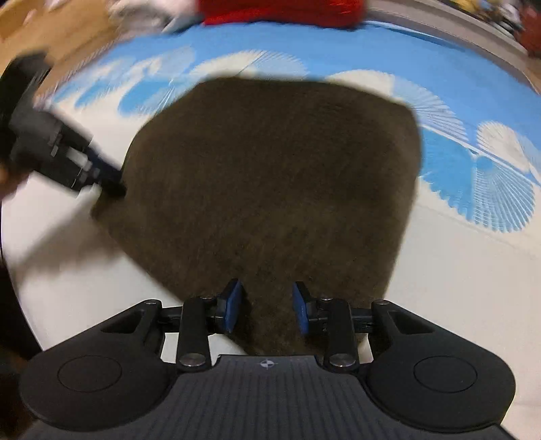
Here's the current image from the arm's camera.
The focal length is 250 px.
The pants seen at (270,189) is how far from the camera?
I'd estimate 20 centimeters.
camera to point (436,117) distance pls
The depth is 32 centimeters.
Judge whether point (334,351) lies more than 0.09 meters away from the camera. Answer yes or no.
no
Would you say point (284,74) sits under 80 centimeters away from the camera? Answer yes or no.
yes
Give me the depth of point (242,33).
58 centimeters or so.
